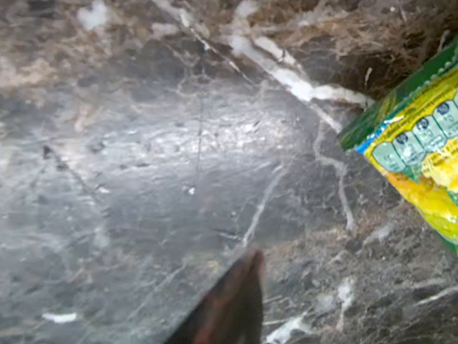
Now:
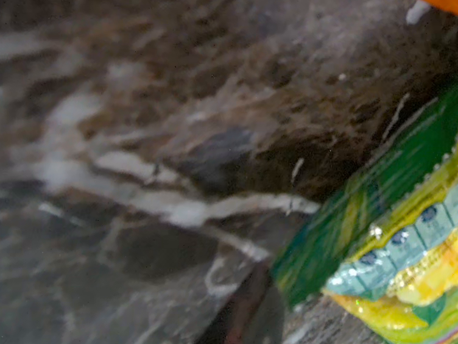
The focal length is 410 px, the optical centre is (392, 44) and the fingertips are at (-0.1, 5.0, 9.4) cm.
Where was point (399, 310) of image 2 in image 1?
[439, 195]
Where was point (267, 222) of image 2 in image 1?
[350, 113]
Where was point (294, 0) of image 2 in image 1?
out of view
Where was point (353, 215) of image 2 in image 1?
[387, 103]
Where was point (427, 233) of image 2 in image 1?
[445, 124]
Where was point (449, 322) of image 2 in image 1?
out of view
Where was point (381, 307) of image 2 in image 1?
[425, 190]
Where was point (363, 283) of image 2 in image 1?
[403, 160]
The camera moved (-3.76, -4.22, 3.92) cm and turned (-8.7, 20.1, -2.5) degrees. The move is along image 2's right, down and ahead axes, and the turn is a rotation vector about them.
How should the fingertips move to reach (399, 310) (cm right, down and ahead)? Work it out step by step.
In image 1: (439, 195)
Lens distortion: small
Without the rotation = (439, 195) rotated by (8.7, -20.1, 2.5) degrees = (289, 128)
Disparity in y = 128 − 310 = -182 px
Pixels from centre = 128 − 44 = 84 px
Depth = (focal length × move down − pixels from centre × move ahead) ÷ disparity = (410 × (-4.22) − 84 × 3.92) ÷ (-182) = (-1730.2 − 329.28) ÷ (-182) = -2059.48 ÷ (-182) = 11.3 cm
Right of the camera ≈ 0.2 cm
Down from the camera ≈ 6.9 cm
Offset = (right, down, depth) − fingertips = (0.2, 6.9, 11.3) − (-0.1, 5.0, 9.4) = (0.3, 1.9, 1.9) cm
Between the fingers? no
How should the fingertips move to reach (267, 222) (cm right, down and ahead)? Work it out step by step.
In image 1: (350, 113)
Lens distortion: small
Without the rotation = (350, 113) rotated by (8.7, -20.1, 2.5) degrees = (192, 48)
Disparity in y = 48 − 222 = -174 px
Pixels from centre = 48 − 44 = 4 px
Depth = (focal length × move down − pixels from centre × move ahead) ÷ disparity = (410 × (-4.22) − 4 × 3.92) ÷ (-174) = (-1730.2 − 15.68) ÷ (-174) = -1745.88 ÷ (-174) = 10.0 cm
Right of the camera ≈ -3.1 cm
Down from the camera ≈ 4.1 cm
Offset = (right, down, depth) − fingertips = (-3.1, 4.1, 10.0) − (-0.1, 5.0, 9.4) = (-3.0, -0.9, 0.6) cm
Between the fingers? maybe
